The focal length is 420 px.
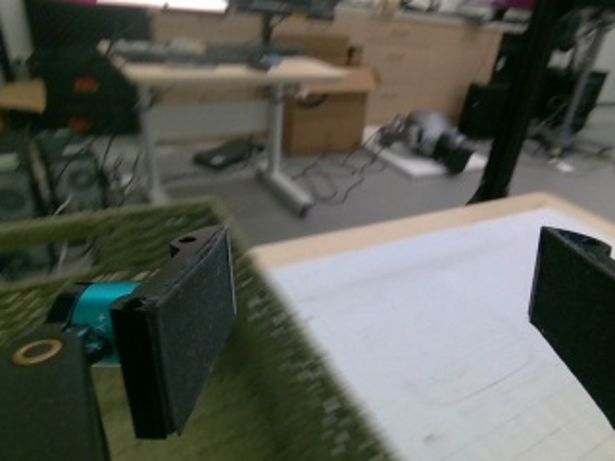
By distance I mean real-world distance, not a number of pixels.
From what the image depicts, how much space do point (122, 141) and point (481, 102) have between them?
100.09 inches

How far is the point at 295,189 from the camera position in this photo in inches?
80.56

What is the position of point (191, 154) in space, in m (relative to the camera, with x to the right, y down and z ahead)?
(-0.679, -0.448, 2.528)

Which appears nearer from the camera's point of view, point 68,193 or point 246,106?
point 68,193

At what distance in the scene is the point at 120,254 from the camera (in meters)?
0.343

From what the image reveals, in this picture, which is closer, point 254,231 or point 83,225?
point 83,225

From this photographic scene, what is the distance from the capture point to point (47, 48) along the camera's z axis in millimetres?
2507

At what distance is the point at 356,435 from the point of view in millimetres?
183

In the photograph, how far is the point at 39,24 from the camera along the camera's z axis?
2.447 m

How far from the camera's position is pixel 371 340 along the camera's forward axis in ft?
1.297

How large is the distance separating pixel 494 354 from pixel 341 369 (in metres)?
0.153

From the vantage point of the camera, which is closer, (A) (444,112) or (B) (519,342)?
(B) (519,342)

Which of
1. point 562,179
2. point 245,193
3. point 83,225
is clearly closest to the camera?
point 83,225

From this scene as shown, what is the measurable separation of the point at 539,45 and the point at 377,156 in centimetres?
145.6

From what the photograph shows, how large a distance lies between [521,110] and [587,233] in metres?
0.916

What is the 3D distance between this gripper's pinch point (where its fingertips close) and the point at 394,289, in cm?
37.0

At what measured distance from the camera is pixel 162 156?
8.056 feet

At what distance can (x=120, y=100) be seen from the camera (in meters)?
2.545

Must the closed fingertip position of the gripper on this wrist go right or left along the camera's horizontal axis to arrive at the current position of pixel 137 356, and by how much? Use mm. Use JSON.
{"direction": "left", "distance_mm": 46}

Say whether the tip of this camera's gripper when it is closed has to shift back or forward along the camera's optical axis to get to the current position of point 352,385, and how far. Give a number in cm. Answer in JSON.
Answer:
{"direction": "forward", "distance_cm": 23.9}

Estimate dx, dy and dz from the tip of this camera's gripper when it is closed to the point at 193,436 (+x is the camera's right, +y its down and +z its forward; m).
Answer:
(-0.098, 0.136, 0.183)

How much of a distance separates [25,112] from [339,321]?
239.6 centimetres

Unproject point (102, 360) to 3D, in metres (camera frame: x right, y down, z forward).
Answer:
(-0.035, 0.022, 0.074)

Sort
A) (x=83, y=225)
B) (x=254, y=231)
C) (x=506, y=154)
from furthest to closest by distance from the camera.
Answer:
(x=254, y=231) → (x=506, y=154) → (x=83, y=225)

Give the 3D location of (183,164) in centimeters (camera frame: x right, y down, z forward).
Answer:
(-68.4, -37.0, 239.1)

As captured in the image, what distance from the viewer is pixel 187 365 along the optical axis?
0.252ft

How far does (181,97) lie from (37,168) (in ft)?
2.665
